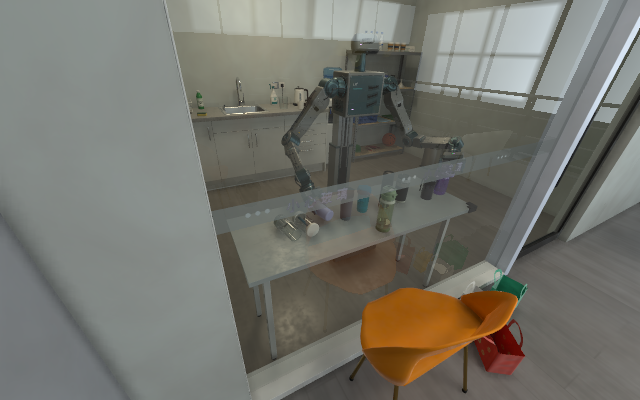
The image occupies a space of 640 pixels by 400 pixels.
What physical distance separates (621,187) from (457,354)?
2.60 meters

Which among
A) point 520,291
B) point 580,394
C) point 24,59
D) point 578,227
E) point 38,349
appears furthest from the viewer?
point 578,227

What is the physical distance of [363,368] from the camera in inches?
57.68

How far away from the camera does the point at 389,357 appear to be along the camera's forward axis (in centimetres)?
94.6

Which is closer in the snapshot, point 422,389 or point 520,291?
point 422,389

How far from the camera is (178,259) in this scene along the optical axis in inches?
27.72

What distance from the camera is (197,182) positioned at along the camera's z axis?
0.63 m

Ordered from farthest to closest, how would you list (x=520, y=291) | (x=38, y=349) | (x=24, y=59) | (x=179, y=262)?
(x=520, y=291)
(x=179, y=262)
(x=38, y=349)
(x=24, y=59)

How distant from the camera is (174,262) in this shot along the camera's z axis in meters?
0.70

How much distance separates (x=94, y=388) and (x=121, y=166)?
591 mm

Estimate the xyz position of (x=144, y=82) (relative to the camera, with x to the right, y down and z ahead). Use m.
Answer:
(-0.341, -0.228, 0.501)

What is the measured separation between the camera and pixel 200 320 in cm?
83.8

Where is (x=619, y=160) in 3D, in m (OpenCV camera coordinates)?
(2.466, -0.325, 2.122)

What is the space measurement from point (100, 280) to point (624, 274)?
3488mm

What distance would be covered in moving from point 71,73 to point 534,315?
256.9cm

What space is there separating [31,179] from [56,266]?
0.21 meters

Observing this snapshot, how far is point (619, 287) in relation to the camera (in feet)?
6.70

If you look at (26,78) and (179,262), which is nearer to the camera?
(26,78)

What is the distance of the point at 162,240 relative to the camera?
660 millimetres

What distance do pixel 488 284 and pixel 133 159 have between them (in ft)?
7.82

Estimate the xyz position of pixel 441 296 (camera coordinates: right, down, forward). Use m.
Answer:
(0.650, 0.516, 1.379)

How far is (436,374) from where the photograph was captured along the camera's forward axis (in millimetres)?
1448

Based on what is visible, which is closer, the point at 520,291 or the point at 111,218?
the point at 111,218
